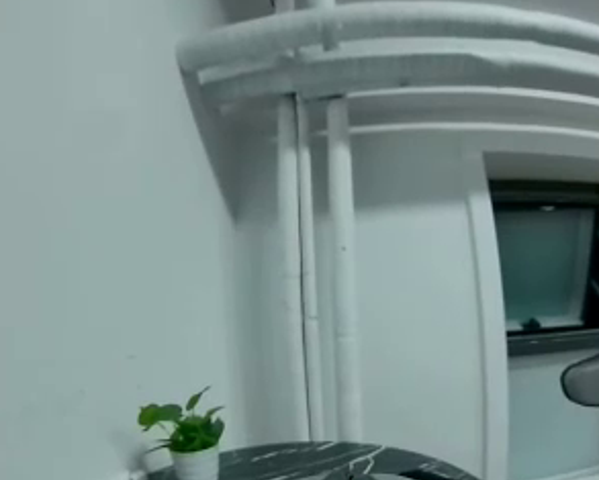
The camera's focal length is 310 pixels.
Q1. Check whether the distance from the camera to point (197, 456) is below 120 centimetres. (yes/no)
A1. Yes

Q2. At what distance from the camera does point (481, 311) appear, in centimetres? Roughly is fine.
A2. Roughly 107 centimetres.

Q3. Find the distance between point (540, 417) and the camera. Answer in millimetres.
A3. Roughly 1118 millimetres.

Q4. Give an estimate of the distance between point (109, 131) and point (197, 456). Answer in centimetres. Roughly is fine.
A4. About 76 centimetres.

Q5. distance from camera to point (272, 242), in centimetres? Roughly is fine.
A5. 134 centimetres, roughly.

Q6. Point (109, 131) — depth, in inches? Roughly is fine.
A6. 28 inches, roughly.

